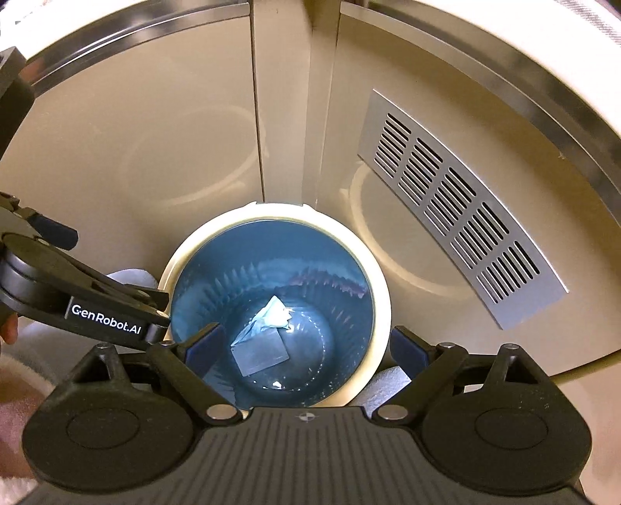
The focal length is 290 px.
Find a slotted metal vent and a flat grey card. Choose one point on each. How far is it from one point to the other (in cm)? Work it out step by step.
Slotted metal vent: at (458, 209), depth ≈ 19.9 cm
Flat grey card: at (261, 354), depth ≈ 51.8 cm
Difference across the image ≈ 29.7 cm
Depth difference = 51.8 - 19.9 = 31.9 cm
Total distance = √(difference across the image² + depth difference²) = √(29.7² + 31.9²) = 43.6 cm
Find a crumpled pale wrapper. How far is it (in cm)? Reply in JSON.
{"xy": [273, 314], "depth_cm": 55.5}
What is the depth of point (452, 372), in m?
0.072
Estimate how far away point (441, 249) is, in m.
0.236
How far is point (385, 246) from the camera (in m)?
0.322
